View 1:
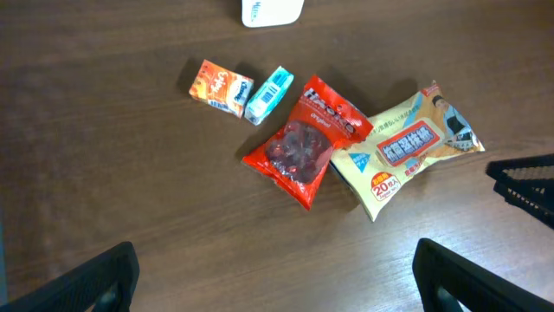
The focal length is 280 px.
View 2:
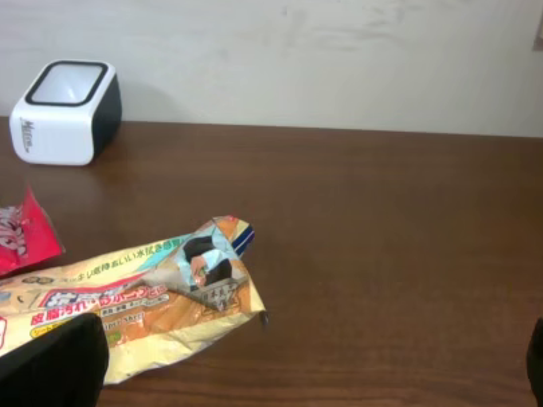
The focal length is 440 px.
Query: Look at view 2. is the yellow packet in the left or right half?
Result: left
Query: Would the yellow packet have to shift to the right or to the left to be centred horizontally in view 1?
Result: left
